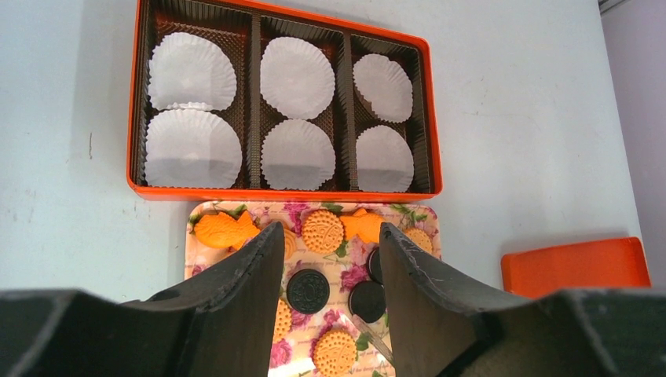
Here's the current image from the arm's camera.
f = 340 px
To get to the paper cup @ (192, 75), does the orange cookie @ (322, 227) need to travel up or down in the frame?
up
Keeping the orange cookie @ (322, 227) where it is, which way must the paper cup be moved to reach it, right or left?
right
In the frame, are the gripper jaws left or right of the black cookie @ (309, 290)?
right
